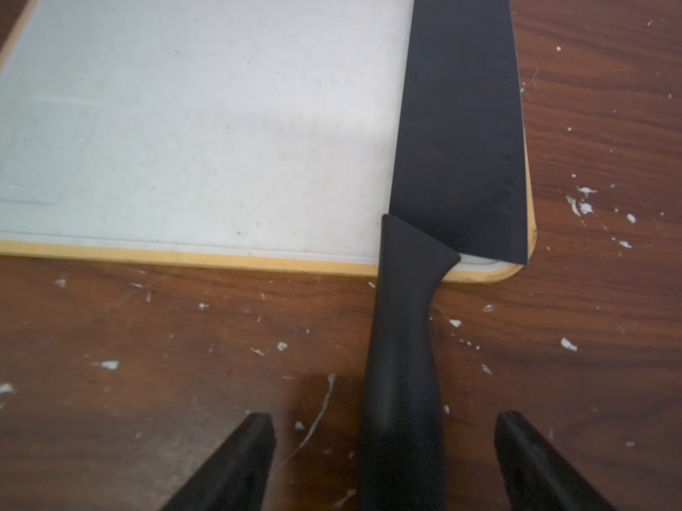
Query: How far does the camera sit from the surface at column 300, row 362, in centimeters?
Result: The camera is 11.9 cm from the surface at column 300, row 362.
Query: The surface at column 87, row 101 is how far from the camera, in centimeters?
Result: About 15.9 cm.
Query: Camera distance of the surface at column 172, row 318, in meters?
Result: The surface at column 172, row 318 sits about 0.126 m away.
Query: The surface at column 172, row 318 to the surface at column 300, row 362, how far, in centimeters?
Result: My estimate is 5.6 cm.
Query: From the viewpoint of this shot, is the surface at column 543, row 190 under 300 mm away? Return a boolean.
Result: True
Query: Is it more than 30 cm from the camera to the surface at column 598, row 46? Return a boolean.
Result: False
